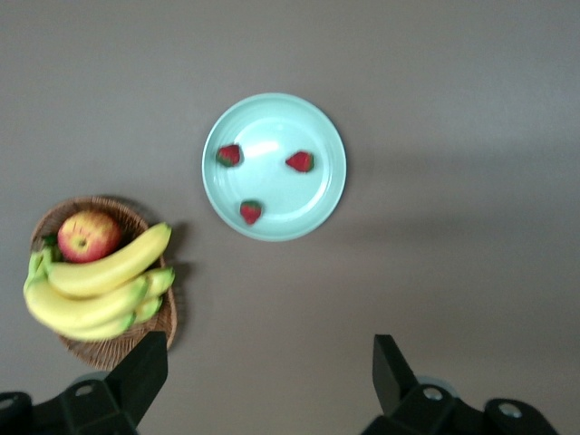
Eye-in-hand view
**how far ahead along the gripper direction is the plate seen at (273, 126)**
About 0.340 m

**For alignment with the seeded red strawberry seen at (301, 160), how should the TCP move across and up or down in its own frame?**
Right: 0.021 m, up: 0.116 m

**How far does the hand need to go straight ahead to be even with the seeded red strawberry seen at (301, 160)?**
About 0.322 m

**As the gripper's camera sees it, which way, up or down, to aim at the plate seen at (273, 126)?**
Up

